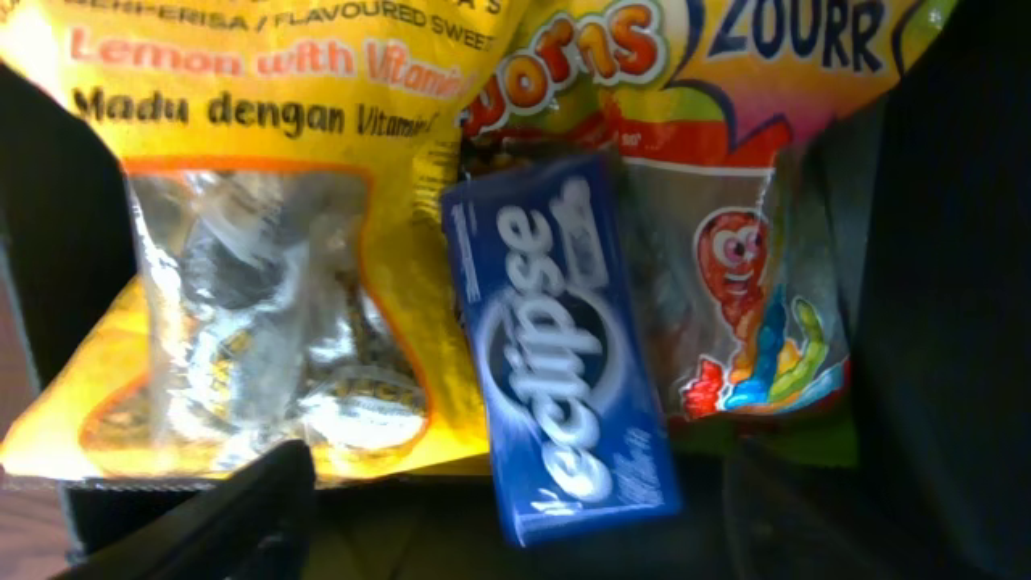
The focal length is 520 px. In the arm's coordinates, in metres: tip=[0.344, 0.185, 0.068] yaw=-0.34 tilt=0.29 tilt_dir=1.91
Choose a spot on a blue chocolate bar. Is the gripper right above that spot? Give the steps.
Blue chocolate bar: pixel (582, 461)
Where the gripper would land: (523, 439)
Error right in the image ≈ 0.013 m
Error up in the image ≈ -0.004 m
Image right, in the arm's axes = (cos(yaw), sin(yaw)) = (cos(-0.34), sin(-0.34)) = (0.943, -0.333)
Image up, in the arm's axes = (-sin(yaw), cos(yaw)) = (0.333, 0.943)
Move = error right × image right + error up × image up = 0.013 × (0.943, -0.333) + (-0.004) × (0.333, 0.943) = (0.011, -0.008) m
New position = tip + move = (0.344, 0.185) + (0.011, -0.008) = (0.355, 0.177) m
Length of the move = √(0.011² + (-0.008)²) = 0.014 m
Lined up (within 0.02 m)? 0.014 < 0.02, so yes
